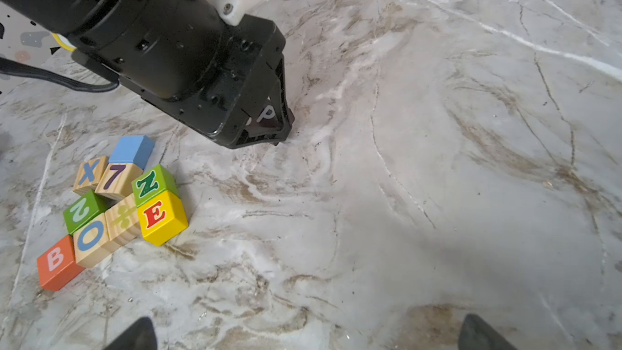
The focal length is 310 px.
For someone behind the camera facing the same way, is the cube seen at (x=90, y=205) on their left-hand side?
Yes.
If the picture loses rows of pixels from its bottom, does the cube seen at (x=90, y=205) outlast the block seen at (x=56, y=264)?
Yes.
